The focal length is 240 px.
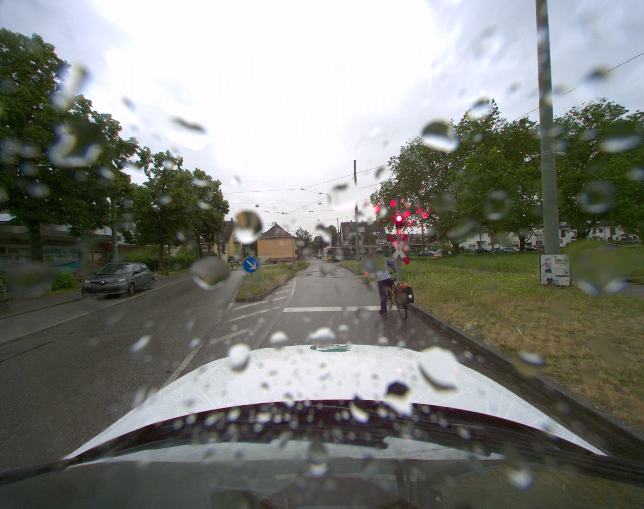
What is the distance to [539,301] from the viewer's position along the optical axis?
599 centimetres

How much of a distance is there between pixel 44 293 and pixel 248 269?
1132 cm

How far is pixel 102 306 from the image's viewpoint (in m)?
8.94

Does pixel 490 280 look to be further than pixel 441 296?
Yes

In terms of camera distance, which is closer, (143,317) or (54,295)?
(143,317)

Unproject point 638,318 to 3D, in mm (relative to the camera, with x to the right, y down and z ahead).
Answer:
(5728, 1182, 4425)

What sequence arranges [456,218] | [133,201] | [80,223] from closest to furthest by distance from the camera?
1. [80,223]
2. [133,201]
3. [456,218]

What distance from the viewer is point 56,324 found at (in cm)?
657

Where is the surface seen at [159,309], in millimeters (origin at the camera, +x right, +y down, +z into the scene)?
(-5435, 1799, 7844)

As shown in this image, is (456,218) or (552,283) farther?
(456,218)

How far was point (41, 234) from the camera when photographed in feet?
43.0

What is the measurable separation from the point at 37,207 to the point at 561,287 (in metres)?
22.8

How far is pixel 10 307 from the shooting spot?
815 centimetres

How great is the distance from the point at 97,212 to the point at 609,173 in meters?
41.2

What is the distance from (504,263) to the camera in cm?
1453

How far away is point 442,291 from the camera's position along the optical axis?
705cm

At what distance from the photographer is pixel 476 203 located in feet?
68.2

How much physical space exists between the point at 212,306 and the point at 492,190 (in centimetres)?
2062

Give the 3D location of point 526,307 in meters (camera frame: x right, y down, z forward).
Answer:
(4.50, 1.21, 5.42)

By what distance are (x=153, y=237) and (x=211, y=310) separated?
58.3ft

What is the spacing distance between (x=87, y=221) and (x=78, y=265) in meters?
9.68

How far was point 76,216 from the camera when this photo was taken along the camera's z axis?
15.4 m

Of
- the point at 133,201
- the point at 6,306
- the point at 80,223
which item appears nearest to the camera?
the point at 6,306
